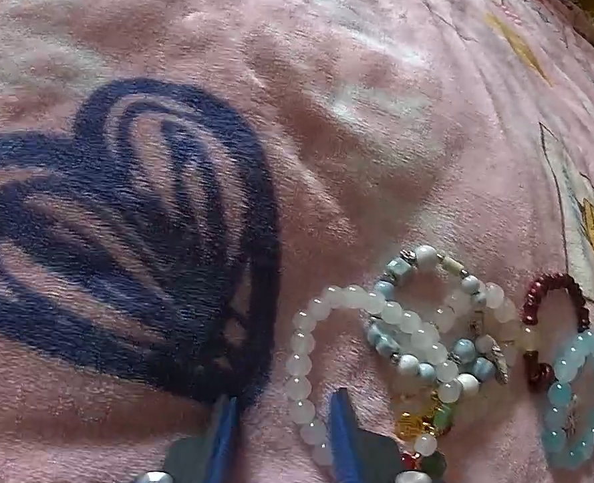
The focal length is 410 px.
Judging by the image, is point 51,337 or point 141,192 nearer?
point 51,337

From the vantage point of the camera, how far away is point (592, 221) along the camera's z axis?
10.69 inches

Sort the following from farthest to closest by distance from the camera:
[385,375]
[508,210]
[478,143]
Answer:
[478,143]
[508,210]
[385,375]

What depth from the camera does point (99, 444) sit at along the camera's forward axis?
0.086 metres

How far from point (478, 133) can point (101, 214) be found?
20.2 cm

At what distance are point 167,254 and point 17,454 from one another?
0.071 meters

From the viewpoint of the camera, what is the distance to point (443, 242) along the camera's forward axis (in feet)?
0.548

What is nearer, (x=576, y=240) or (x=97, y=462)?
(x=97, y=462)

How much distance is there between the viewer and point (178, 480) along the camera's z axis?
0.239ft

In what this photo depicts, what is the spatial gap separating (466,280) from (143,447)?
0.437 feet

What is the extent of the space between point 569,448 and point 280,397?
6.08 inches

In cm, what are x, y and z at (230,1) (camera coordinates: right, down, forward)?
(-3.3, -13.2, 19.3)

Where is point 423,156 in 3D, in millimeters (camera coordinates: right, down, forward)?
(59, -41, 184)

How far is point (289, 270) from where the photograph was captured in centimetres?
13.5

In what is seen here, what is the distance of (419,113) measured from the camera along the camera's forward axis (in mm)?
200

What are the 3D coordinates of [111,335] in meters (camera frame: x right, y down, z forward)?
(-0.050, 0.024, 0.100)

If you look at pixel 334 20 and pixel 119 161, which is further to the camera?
pixel 334 20

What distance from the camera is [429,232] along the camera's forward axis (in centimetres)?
16.7

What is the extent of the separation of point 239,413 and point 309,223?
6.9 centimetres

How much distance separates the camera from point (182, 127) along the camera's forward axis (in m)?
0.137

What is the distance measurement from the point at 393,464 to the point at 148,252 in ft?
0.288

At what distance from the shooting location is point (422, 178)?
0.178 metres

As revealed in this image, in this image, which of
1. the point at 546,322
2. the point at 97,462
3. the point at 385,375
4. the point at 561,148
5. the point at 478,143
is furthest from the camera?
the point at 561,148
